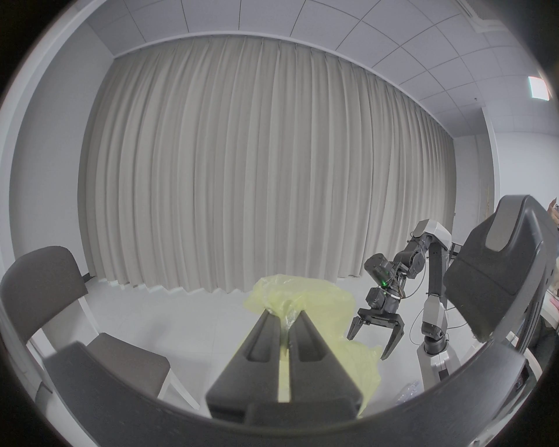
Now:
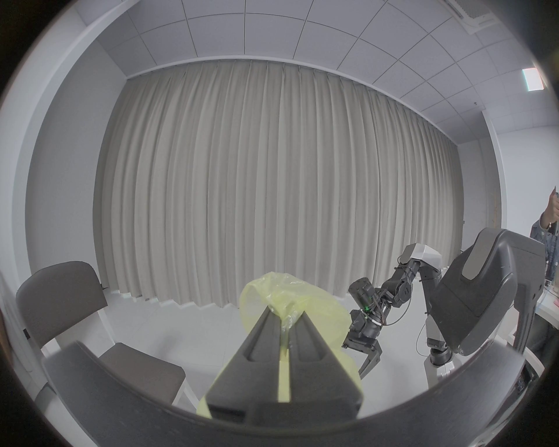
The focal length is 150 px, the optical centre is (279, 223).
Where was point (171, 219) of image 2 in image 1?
[157, 201]
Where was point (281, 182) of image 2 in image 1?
[272, 162]
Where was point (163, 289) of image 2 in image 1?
[151, 275]
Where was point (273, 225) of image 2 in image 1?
[263, 207]
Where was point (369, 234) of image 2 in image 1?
[361, 219]
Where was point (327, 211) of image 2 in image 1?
[319, 193]
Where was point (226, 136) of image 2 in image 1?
[215, 113]
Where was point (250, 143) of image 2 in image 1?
[240, 120]
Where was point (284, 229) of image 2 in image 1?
[275, 211]
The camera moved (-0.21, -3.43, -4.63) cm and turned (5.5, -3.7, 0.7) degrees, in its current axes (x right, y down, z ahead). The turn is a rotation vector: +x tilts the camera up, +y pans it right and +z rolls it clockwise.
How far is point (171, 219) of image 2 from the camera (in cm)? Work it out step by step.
Match in image 1: (157, 201)
Lens distortion: too large to triangulate
Depth: about 122.5 cm
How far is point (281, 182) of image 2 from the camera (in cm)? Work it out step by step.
Match in image 1: (272, 162)
Lens distortion: small
Without the rotation = (272, 162) rotated by (-5.5, 3.7, -0.7) degrees = (281, 178)
Shift in y = 178 - 182 = -4 px, too small to triangulate
Depth: about 134.8 cm
